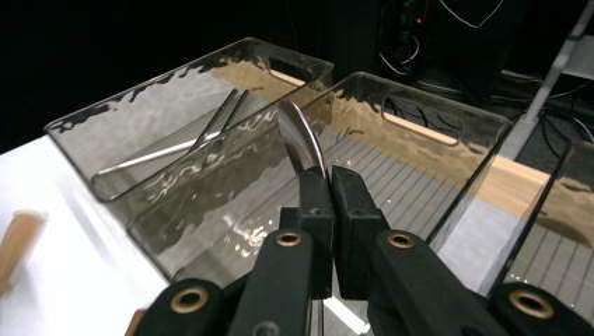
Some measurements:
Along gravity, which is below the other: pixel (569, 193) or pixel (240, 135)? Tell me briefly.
Of pixel (569, 193) and pixel (240, 135), pixel (569, 193) is lower.

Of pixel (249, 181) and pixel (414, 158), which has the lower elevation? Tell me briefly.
The one that's lower is pixel (414, 158).

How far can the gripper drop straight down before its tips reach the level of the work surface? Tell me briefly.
To bring its tips level with the work surface, the hand must descend 0.147 m.

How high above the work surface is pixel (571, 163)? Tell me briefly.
Measured up from the work surface, pixel (571, 163) is at 0.054 m.

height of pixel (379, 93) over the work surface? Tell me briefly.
Relative to the work surface, the height of pixel (379, 93) is 0.057 m.

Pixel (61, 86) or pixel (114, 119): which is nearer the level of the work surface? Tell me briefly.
Of pixel (61, 86) and pixel (114, 119), pixel (61, 86) is lower.

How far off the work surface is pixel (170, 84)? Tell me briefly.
Pixel (170, 84) is 0.060 m above the work surface.

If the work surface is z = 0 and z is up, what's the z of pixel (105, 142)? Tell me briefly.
Pixel (105, 142) is 0.032 m above the work surface.

